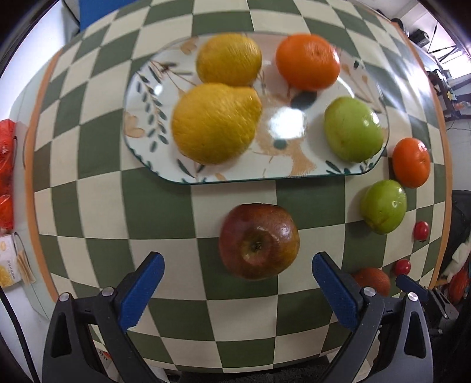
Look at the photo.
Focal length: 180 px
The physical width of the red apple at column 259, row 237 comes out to 2 in.
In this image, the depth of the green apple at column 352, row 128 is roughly 4 in.
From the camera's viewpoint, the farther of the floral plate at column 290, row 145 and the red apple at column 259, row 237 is the floral plate.
